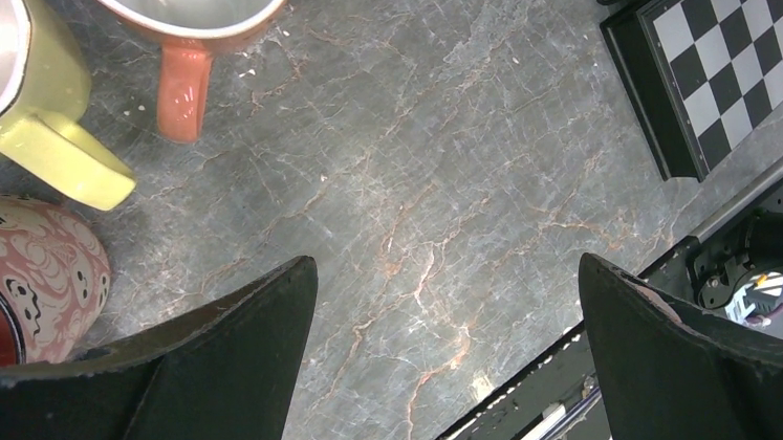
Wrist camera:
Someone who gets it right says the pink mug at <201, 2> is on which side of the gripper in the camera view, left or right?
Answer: left
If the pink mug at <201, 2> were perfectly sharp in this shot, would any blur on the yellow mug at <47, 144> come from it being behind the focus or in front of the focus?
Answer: in front of the focus
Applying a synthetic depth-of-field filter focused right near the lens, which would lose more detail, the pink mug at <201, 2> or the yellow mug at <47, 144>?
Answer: the pink mug
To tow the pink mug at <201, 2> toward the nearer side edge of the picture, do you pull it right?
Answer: no
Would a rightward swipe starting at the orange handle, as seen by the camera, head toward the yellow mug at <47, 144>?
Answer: no
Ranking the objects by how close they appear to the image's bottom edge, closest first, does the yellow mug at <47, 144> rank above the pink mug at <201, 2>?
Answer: yes
